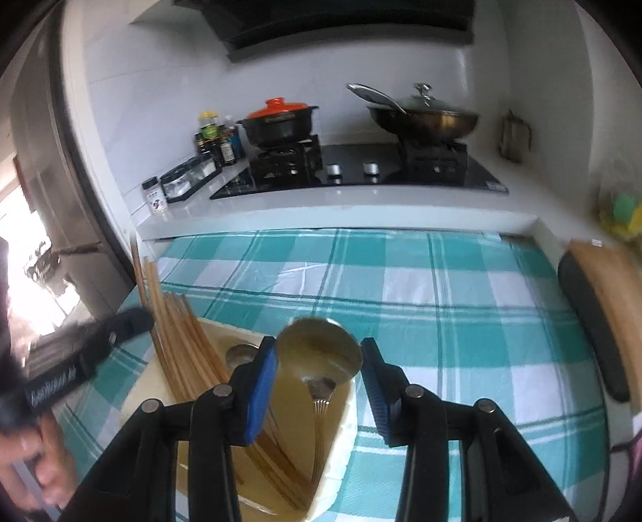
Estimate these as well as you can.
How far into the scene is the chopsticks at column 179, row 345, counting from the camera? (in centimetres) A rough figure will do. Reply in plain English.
The distance between the lens and the chopsticks at column 179, row 345 is 17 cm.
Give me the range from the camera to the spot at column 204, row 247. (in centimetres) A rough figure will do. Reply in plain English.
The estimated depth of the spot at column 204, row 247 from the camera is 53 cm.
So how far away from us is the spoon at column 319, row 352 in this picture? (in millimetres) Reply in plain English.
The spoon at column 319, row 352 sits 110 mm from the camera.
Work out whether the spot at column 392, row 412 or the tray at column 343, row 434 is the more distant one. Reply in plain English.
Between the spot at column 392, row 412 and the tray at column 343, row 434, the object deeper in the scene is the tray at column 343, row 434.
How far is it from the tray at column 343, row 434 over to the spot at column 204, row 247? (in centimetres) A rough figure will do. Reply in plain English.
Going straight from the tray at column 343, row 434 to the spot at column 204, row 247 covers 51 cm.
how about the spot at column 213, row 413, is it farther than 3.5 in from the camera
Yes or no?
no
